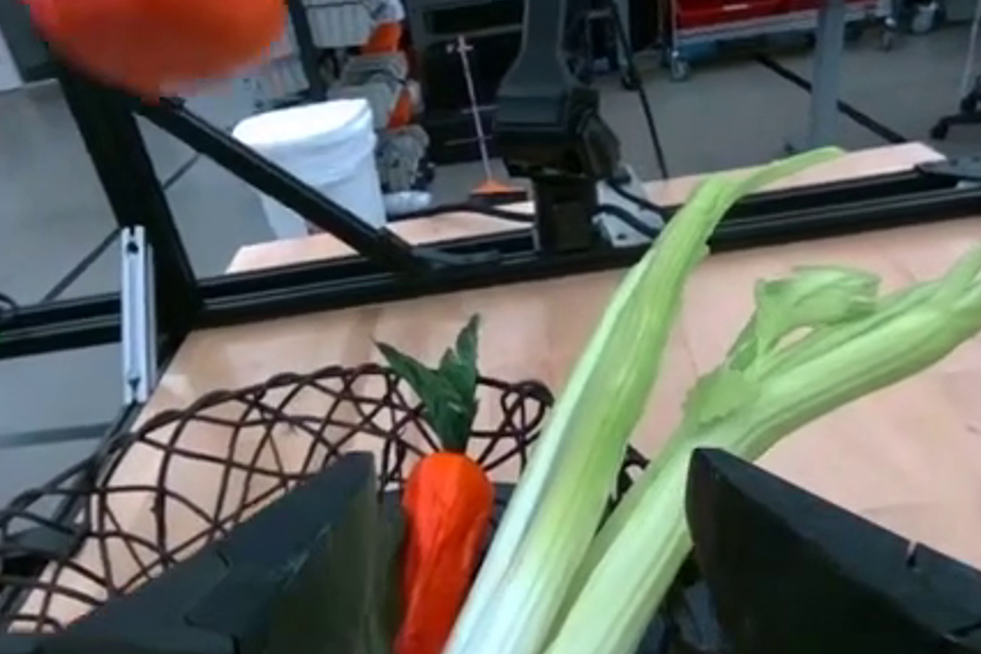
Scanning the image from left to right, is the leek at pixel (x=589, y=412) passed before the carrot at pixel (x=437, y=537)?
no
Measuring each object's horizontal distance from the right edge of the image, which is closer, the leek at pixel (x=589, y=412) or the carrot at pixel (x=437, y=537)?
the leek
